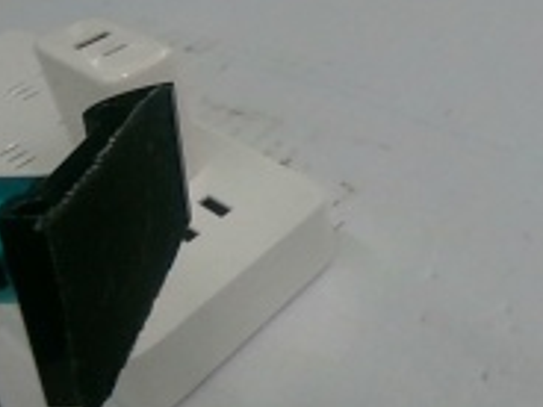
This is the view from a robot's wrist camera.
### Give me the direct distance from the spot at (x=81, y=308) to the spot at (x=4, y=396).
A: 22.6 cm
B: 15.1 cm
B

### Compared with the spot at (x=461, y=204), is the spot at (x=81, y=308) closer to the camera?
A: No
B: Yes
B

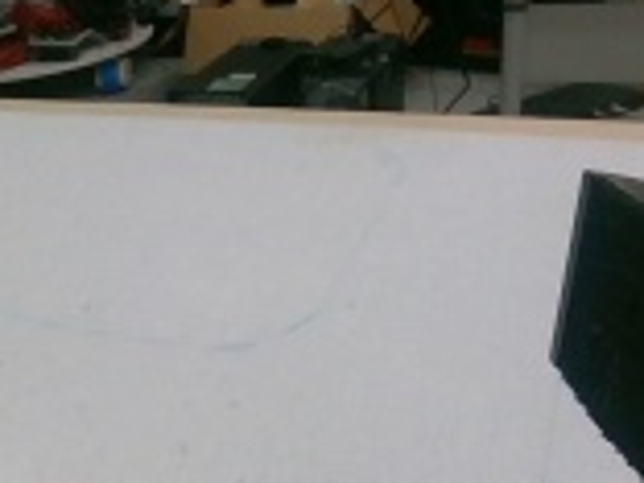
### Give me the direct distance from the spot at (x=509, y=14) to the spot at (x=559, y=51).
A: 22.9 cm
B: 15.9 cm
B

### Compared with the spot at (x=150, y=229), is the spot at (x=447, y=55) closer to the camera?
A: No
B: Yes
A

